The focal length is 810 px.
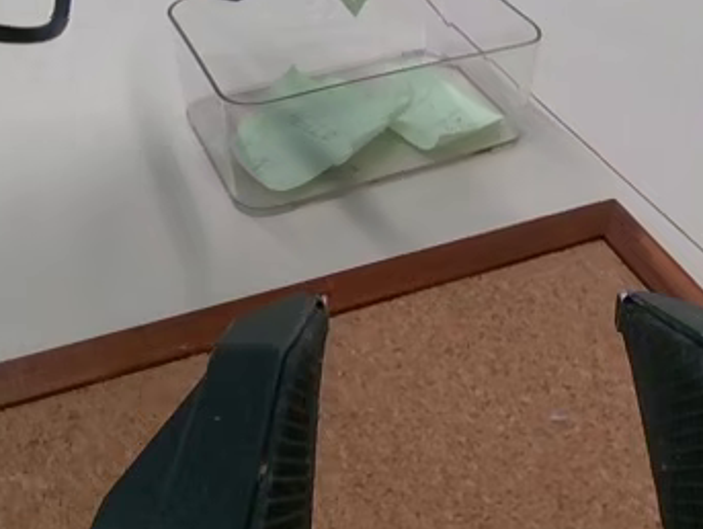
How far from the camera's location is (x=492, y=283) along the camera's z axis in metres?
0.307

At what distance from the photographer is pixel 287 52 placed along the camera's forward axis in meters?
0.447

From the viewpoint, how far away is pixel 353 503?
238mm

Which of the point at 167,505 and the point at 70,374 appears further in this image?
the point at 70,374

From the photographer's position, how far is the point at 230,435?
6.8cm

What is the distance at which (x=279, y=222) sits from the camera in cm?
35.0

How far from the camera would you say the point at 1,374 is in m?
0.278

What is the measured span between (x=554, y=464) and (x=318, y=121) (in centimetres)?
19.5

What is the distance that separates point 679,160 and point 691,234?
56 mm

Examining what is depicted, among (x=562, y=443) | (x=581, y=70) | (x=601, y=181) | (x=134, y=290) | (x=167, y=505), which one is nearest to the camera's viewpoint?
(x=167, y=505)

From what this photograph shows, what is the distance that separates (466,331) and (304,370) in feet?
0.697

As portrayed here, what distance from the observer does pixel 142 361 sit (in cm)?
28.2

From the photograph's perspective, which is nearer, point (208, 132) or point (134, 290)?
point (134, 290)

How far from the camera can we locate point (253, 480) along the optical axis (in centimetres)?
6.4

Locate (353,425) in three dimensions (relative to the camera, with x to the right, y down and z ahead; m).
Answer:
(0.001, 0.051, 0.259)

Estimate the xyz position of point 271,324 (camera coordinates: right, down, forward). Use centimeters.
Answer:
(-0.8, 0.6, 8.7)

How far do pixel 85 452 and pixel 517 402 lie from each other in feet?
0.452

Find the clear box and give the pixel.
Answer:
(357, 87)
